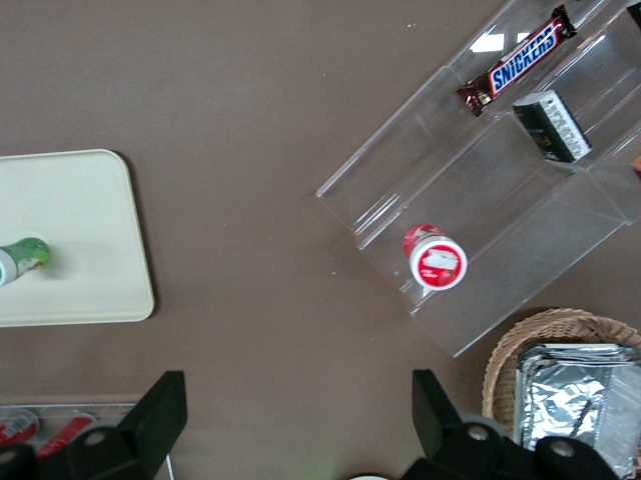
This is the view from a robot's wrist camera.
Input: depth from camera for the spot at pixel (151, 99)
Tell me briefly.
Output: Along the camera's viewing axis, the spot at pixel (151, 99) is 527 mm out.
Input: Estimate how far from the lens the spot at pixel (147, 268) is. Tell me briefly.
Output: Seen from the camera, the spot at pixel (147, 268) lies at a depth of 588 mm.
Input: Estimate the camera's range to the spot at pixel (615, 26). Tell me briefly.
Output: The distance between the lens and the spot at pixel (615, 26) is 425 mm.
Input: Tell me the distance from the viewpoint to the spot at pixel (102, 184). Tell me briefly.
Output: The spot at pixel (102, 184) is at a depth of 559 mm.
